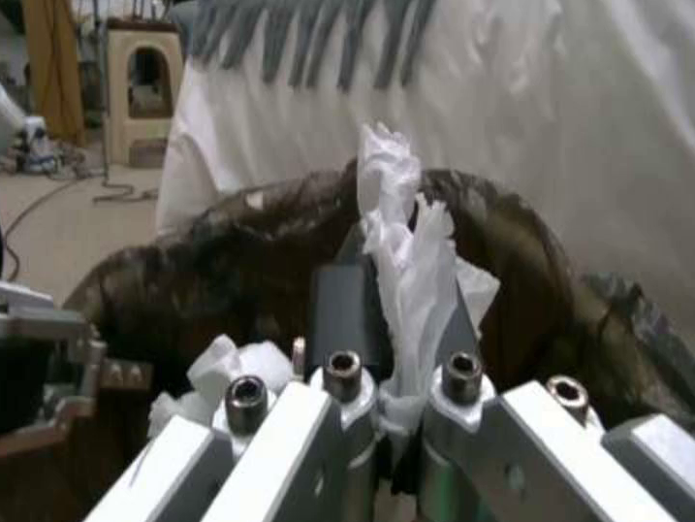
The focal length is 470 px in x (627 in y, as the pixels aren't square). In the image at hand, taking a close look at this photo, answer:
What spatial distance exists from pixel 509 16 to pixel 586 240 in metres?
0.177

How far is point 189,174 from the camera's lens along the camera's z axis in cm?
73.0

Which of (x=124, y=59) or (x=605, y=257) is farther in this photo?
(x=124, y=59)

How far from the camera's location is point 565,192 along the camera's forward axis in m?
0.436

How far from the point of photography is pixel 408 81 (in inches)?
20.89

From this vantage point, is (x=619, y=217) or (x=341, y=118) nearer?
(x=619, y=217)

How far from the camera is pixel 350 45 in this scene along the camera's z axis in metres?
0.579

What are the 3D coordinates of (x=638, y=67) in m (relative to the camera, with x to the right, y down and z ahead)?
(0.239, -0.119, 0.386)

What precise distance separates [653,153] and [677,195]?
0.030 m

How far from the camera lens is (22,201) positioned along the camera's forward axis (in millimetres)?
1521

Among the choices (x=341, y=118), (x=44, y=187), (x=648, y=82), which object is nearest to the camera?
(x=648, y=82)

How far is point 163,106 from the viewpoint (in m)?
2.025

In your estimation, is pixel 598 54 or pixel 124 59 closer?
pixel 598 54

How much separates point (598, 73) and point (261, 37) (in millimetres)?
460

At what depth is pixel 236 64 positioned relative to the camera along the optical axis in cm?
71.3

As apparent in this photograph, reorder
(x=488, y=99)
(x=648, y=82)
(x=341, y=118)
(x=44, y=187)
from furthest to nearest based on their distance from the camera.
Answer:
(x=44, y=187), (x=341, y=118), (x=488, y=99), (x=648, y=82)

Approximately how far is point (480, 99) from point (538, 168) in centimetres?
7.9

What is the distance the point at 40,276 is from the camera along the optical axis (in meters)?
1.100

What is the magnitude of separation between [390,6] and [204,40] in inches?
13.61

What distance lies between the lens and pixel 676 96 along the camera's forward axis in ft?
1.215

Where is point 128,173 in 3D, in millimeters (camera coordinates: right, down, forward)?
(-884, -265, 1871)

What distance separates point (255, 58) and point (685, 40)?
52.5 centimetres

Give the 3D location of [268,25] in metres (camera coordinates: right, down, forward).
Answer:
(-0.113, -0.256, 0.675)
